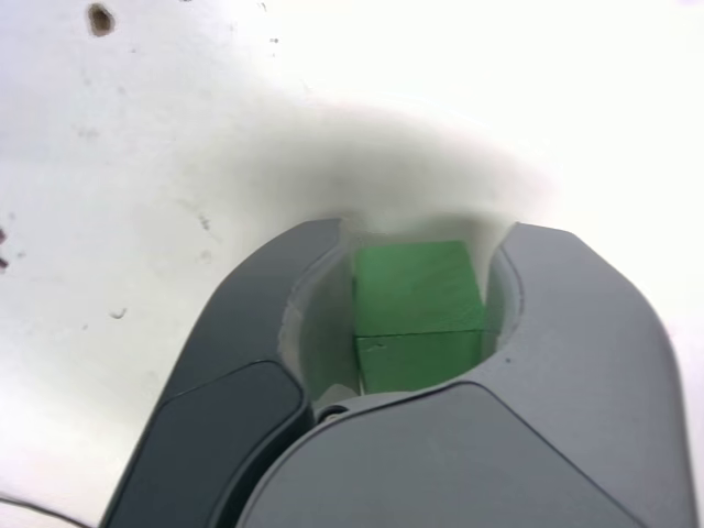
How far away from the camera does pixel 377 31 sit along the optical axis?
0.499 feet

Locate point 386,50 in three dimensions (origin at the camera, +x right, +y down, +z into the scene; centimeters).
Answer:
(1.4, -7.8, 15.5)

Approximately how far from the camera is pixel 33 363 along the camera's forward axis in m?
0.244

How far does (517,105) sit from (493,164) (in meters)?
0.024

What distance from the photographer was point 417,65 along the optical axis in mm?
157

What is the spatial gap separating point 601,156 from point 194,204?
0.170 meters

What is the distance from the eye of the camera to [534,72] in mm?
155

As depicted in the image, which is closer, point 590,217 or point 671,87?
point 671,87

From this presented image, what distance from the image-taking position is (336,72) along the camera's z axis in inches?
6.28

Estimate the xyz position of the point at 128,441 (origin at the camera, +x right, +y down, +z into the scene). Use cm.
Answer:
(-14.0, 11.3, 27.1)

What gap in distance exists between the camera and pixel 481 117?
16.4cm

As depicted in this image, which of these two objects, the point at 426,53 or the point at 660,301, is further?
the point at 660,301

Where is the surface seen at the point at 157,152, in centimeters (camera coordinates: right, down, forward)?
(-8.0, -4.7, 17.9)

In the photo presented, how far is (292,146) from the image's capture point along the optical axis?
174mm

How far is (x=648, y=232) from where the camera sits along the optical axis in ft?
0.596

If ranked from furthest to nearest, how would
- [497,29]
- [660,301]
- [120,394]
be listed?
[120,394], [660,301], [497,29]

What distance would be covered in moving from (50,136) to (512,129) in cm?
18.9

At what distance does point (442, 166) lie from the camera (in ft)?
0.571

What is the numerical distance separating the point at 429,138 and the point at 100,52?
13.0cm

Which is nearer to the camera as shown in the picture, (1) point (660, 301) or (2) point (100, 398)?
(1) point (660, 301)

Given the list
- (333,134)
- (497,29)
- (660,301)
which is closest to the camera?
(497,29)

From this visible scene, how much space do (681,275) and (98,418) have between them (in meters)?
0.325

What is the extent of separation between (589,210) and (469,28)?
8.9 cm
